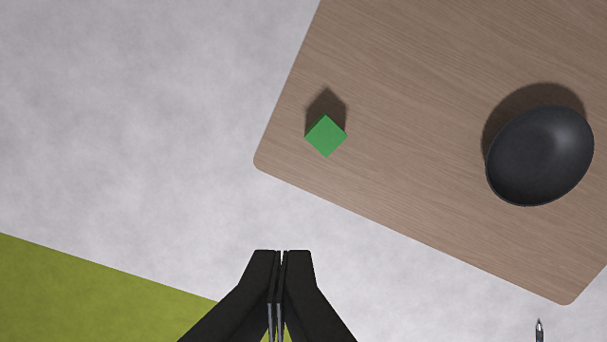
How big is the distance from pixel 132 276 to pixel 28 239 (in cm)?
84.8

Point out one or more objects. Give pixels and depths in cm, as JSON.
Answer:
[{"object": "bowl", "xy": [539, 155], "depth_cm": 40.9}, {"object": "block", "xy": [325, 135], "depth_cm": 37.1}]

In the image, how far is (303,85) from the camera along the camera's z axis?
1.289ft

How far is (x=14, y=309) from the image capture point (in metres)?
1.270

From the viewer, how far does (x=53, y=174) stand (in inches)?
17.33

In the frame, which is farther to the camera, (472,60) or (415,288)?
(415,288)

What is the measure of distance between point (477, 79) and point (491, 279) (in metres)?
0.324

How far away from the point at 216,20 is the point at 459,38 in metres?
0.314

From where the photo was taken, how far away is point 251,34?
14.89 inches

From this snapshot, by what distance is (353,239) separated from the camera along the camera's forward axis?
461 millimetres

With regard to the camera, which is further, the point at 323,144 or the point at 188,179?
the point at 188,179

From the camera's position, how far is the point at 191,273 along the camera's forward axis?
48.5cm

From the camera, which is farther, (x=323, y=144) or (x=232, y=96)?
(x=232, y=96)

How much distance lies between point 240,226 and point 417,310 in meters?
0.335

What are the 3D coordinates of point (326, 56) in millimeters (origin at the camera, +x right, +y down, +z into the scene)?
(31, -151, 382)

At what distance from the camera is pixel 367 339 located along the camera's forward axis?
51.7 cm

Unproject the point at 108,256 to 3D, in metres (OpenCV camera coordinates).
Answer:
(-0.324, 0.143, 0.480)

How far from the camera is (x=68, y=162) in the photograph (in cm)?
43.4
